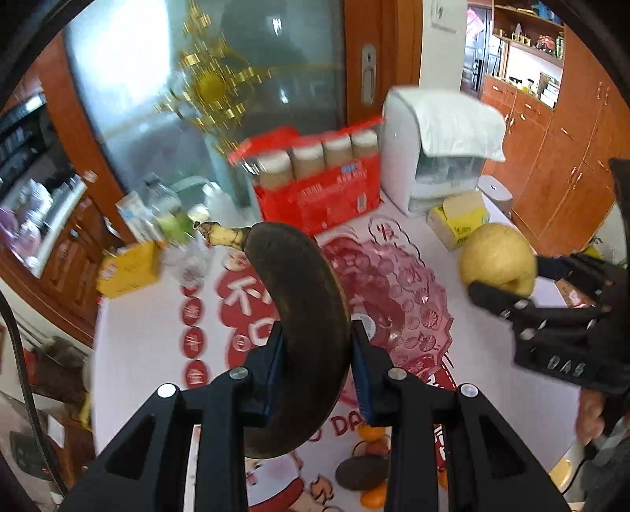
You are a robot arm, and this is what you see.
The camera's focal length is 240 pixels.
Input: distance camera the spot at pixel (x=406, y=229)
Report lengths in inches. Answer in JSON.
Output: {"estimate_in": 20.6}
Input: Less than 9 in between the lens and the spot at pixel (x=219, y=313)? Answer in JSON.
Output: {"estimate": false}
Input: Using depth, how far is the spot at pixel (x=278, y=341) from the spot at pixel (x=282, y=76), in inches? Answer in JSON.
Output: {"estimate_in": 21.0}
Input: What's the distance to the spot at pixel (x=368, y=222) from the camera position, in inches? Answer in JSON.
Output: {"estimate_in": 21.4}
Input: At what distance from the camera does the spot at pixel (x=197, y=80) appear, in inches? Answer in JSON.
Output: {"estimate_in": 13.5}
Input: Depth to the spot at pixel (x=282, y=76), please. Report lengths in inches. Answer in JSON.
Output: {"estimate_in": 15.6}
